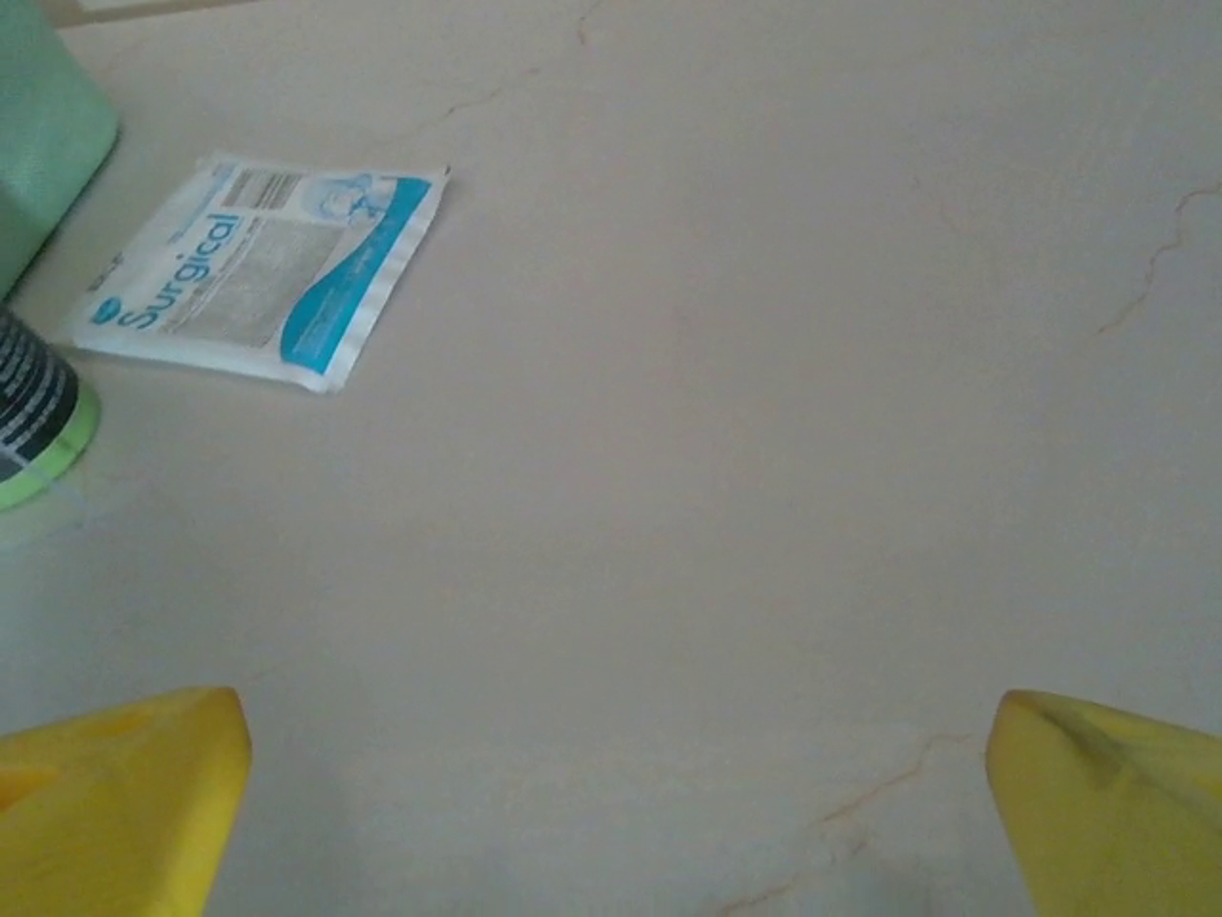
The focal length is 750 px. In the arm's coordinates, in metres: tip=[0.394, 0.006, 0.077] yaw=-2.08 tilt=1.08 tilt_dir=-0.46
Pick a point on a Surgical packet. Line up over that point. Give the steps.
Surgical packet: pixel (264, 268)
Where the gripper would land: (645, 817)
Gap right in the picture ≈ -0.120 m
Gap up in the picture ≈ 0.159 m
Picture right, in the arm's axes = (cos(yaw), sin(yaw)) = (cos(-2.08), sin(-2.08)) = (-0.487, -0.873)
Picture up, in the arm's axes = (-sin(yaw), cos(yaw)) = (0.873, -0.487)
Move = gap right × picture right + gap up × picture up = -0.120 × (-0.487, -0.873) + 0.159 × (0.873, -0.487) = (0.197, 0.027) m
New position = tip + move = (0.394, 0.006) + (0.197, 0.027) = (0.591, 0.033) m
Length of the move = √(0.197² + 0.027²) = 0.199 m
Lined up before moving (within 0.02 m)? 0.199 ≥ 0.02, so no
